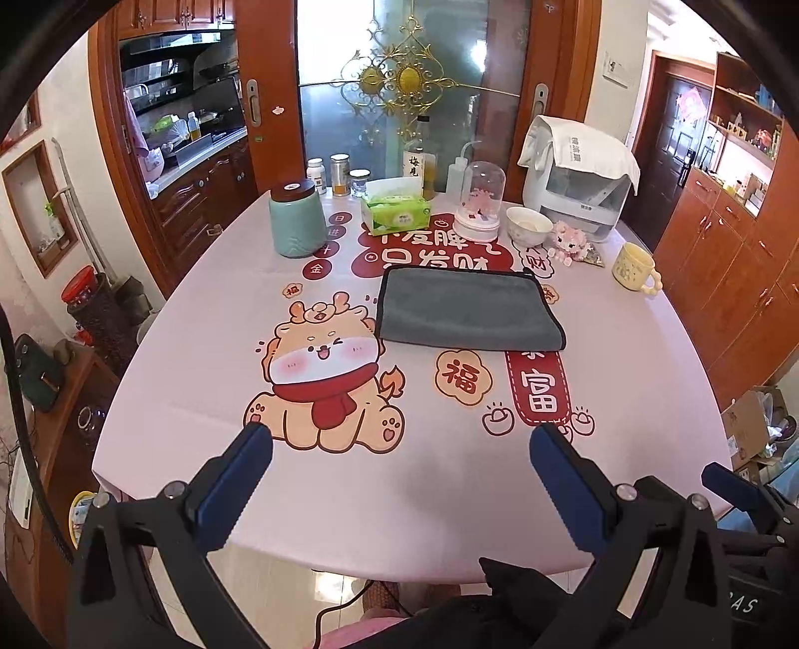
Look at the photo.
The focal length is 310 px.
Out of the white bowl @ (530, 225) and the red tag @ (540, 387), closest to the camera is the red tag.
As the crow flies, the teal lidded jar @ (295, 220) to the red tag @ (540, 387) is 50.1 cm.
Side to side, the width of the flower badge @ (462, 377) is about 8.5 cm.
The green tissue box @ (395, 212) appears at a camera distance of 60.2 cm.
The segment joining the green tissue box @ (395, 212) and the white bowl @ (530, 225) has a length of 31.3 cm.
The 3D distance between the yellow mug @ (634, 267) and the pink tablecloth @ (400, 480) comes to 65.1 cm.
